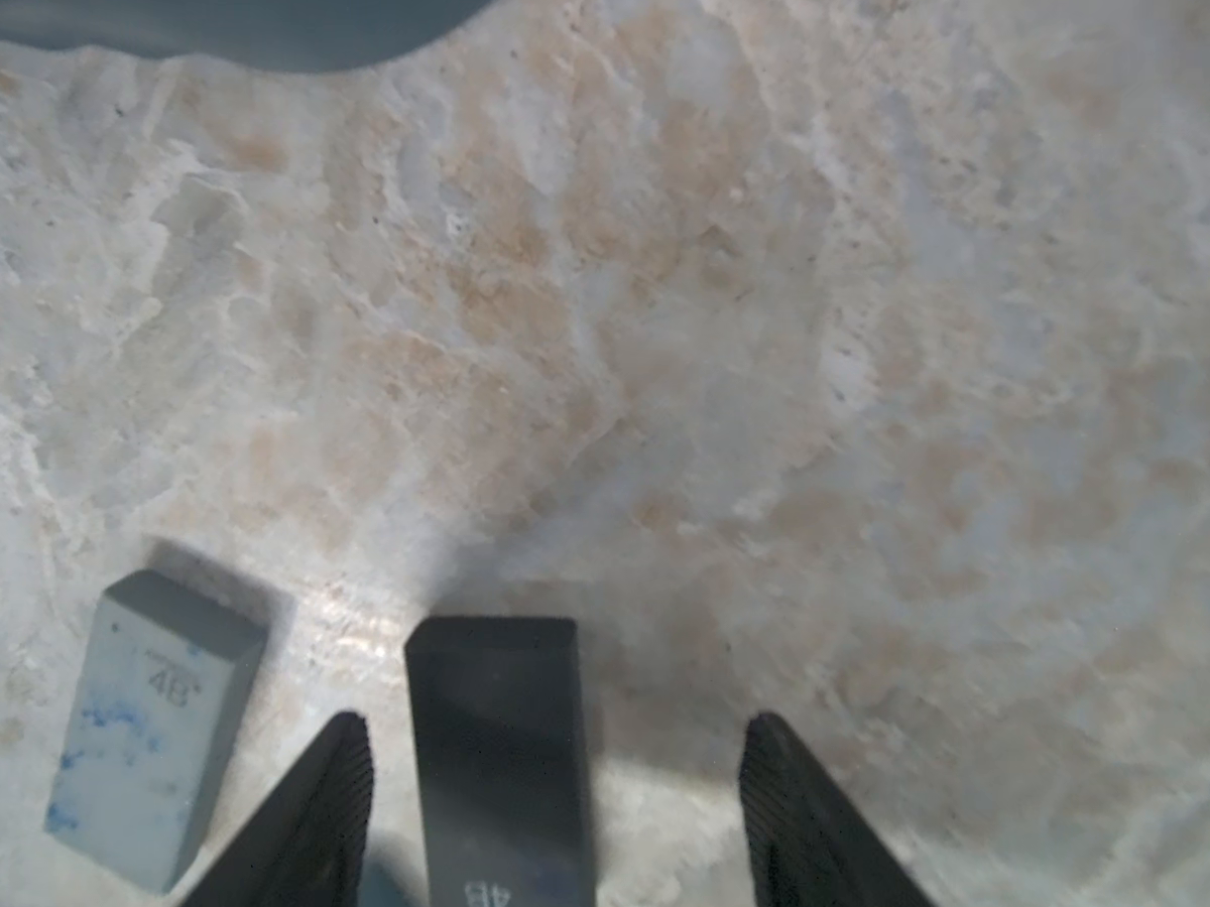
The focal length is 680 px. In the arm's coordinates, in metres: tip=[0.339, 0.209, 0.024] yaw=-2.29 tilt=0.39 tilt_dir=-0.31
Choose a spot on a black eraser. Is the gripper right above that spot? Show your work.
Black eraser: at (497, 683)
Spot straight below the gripper: (568, 746)
Gap right in the picture ≈ -0.010 m
Gap up in the picture ≈ 0.008 m
Picture right, in the arm's axes = (cos(yaw), sin(yaw)) = (cos(-2.29), sin(-2.29)) = (-0.659, -0.752)
Picture up, in the arm's axes = (-sin(yaw), cos(yaw)) = (0.752, -0.659)
Move = gap right · picture right + gap up · picture up = -0.010 · (-0.659, -0.752) + 0.008 · (0.752, -0.659) = (0.013, 0.002) m
Target = tip + move = (0.339, 0.209) + (0.013, 0.002) = (0.352, 0.211) m
Length of the move = √(0.013² + 0.002²) = 0.013 m
Lined up (within 0.02 m)? 0.013 < 0.02, so yes
